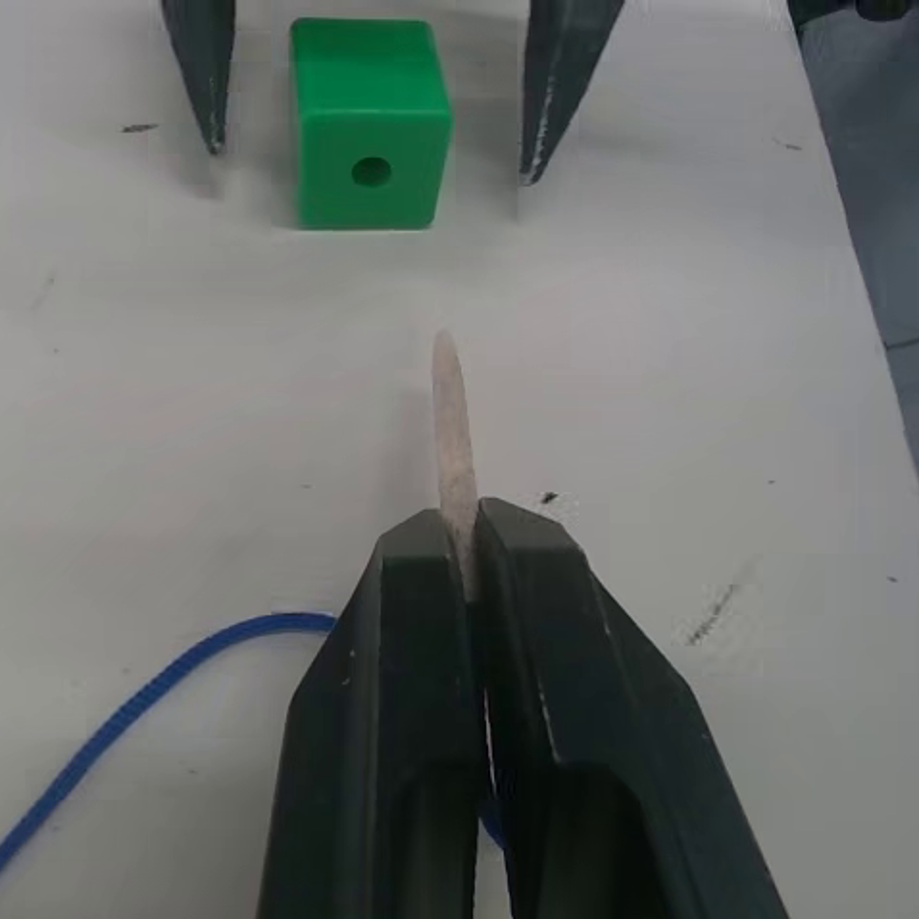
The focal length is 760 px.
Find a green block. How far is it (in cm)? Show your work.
Position in the image: (375, 120)
Opposite edges: (298, 124), (450, 124)
Span in the image = 450 - 298 = 152 px
Physical span ~ 2.7 cm
Distance from the camera = focal length * physical span / span in the image = 760 * 2.7 / 152 = 13.5 cm
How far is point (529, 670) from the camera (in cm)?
6.5
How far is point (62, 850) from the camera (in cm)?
9.6
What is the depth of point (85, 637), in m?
0.11
